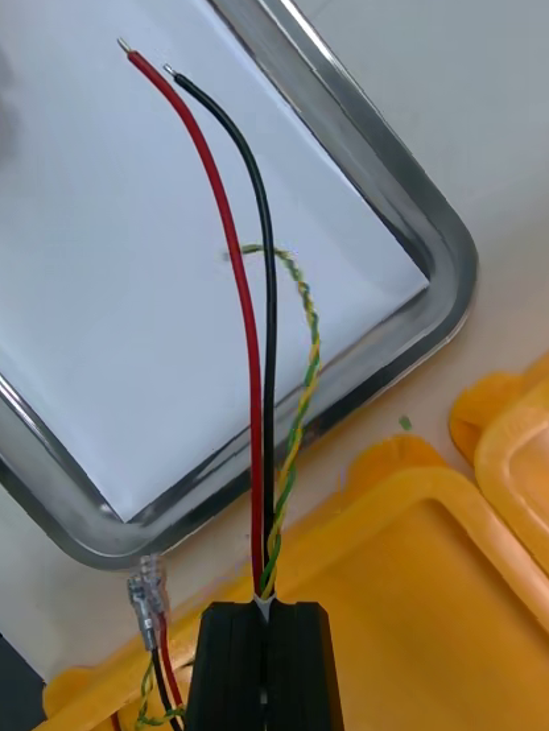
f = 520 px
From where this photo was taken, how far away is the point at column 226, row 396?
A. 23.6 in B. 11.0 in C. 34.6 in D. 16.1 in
B
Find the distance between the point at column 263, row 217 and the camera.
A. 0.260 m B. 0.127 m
A
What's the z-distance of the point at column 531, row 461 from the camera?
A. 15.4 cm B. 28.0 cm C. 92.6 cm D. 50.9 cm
B
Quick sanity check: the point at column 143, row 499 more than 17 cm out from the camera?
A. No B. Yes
B
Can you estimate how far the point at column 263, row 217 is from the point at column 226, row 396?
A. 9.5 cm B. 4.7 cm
A
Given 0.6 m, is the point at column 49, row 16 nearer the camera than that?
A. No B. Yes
B
